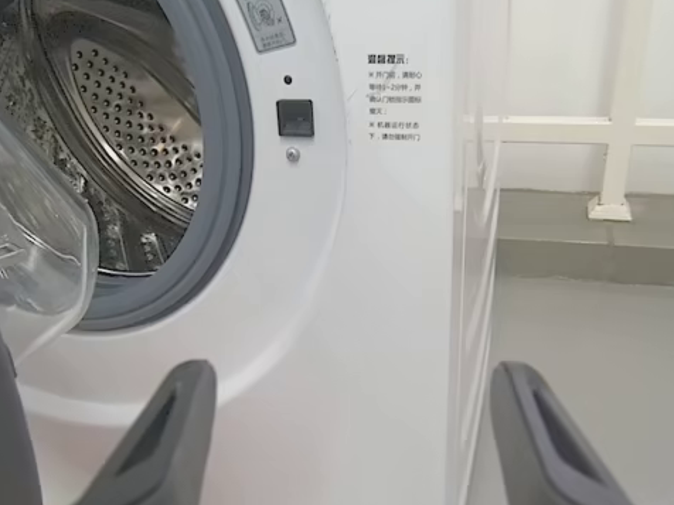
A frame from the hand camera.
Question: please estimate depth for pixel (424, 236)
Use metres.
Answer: 0.416

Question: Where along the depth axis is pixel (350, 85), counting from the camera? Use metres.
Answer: 0.393

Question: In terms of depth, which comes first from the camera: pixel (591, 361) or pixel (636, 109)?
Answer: pixel (591, 361)

